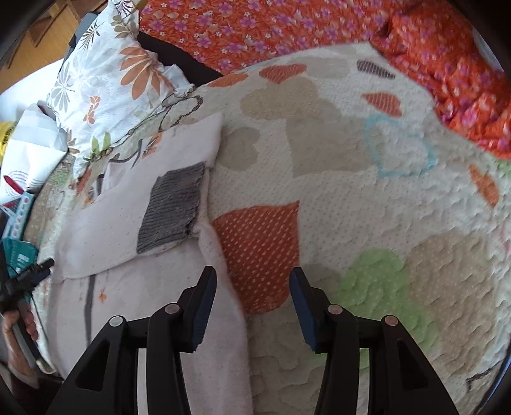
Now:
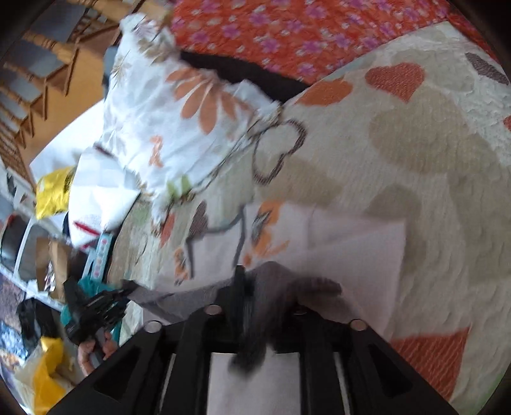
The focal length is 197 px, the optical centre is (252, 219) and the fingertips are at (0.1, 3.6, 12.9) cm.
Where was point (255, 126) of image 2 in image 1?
[169, 98]
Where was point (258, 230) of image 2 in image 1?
[148, 149]
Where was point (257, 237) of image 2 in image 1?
[147, 152]
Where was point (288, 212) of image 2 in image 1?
[166, 133]
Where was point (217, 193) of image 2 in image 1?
[129, 146]
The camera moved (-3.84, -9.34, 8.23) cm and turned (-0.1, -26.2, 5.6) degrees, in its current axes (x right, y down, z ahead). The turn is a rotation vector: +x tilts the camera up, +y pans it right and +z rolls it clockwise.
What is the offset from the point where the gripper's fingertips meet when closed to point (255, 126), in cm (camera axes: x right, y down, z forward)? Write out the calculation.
In image 1: (169, 98)
Lens distortion: too large to triangulate
Depth ~ 31.1 cm
Right of the camera ~ 0.4 cm
Down from the camera ~ -16.0 cm
From the fingertips = (right, down, depth) - fingertips = (0.4, -16.0, 31.1) - (0.1, 3.6, 12.9) = (0.3, -19.6, 18.2) cm
If I closed now, would that point be between the fingertips? no
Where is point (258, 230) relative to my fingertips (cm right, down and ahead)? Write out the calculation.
In image 1: (148, 149)
Lens distortion: too large to triangulate
Depth ~ 21.4 cm
Right of the camera = (x - centre x) * depth / focal length = (258 - 252) * 21.4 / 197 = 0.7 cm
Down from the camera = (y - centre y) * depth / focal length = (230 - 219) * 21.4 / 197 = 1.2 cm
From the fingertips = (right, down, depth) - fingertips = (0.7, 1.2, 21.4) - (0.1, 3.6, 12.9) = (0.6, -2.4, 8.5) cm
If I closed now, would that point be between the fingertips? no
